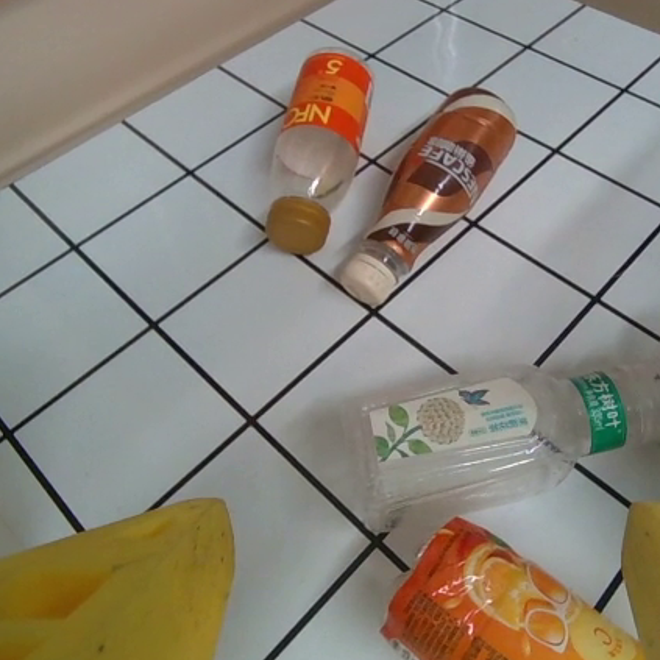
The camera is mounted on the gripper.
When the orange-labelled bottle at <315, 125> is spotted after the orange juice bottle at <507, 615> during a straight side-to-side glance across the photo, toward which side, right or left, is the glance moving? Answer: left
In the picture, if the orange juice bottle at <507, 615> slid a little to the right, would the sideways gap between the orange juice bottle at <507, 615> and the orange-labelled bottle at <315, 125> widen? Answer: yes
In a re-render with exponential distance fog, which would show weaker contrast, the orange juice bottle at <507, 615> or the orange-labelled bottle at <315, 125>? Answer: the orange-labelled bottle
